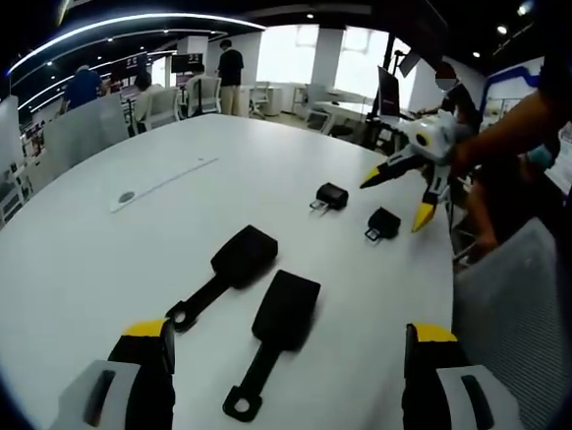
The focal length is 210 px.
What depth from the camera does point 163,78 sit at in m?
3.94

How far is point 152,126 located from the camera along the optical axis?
1838mm

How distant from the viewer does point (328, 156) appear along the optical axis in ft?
1.86

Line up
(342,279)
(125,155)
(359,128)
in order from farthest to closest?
(359,128) → (125,155) → (342,279)

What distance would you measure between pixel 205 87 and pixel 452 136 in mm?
2806

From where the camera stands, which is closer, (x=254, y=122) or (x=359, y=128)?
(x=254, y=122)

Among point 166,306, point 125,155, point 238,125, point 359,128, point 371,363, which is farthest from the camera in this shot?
point 359,128

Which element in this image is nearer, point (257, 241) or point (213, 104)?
point (257, 241)

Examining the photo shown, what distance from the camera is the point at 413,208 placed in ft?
1.31

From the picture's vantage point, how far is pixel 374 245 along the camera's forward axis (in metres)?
0.29

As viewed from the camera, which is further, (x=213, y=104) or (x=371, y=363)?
(x=213, y=104)

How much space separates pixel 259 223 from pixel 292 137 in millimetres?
473

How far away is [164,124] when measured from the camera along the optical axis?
6.452 ft

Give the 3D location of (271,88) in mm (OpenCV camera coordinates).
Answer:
(-300, -2652, 3753)

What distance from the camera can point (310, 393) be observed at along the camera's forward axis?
13.4 cm

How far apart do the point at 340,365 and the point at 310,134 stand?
74.5 centimetres

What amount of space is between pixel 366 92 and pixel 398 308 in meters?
4.21

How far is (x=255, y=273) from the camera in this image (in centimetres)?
23.3

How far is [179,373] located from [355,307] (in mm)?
200

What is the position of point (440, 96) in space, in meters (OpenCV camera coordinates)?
(2.727, -2.144, 2.471)

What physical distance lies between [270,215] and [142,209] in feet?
0.79

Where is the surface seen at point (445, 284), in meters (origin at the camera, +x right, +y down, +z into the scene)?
(0.245, 0.104, 0.235)

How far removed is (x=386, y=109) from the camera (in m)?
0.72
